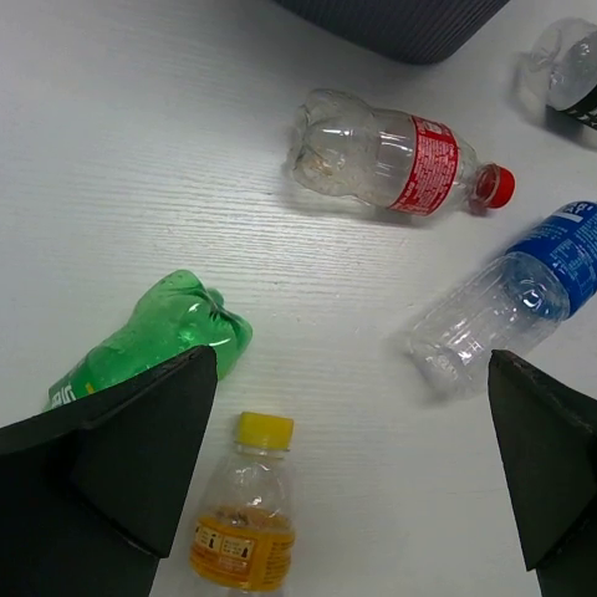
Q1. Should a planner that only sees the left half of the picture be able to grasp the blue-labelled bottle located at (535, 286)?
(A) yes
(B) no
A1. (B)

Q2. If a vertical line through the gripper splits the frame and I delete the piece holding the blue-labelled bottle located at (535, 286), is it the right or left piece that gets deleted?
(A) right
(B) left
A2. (A)

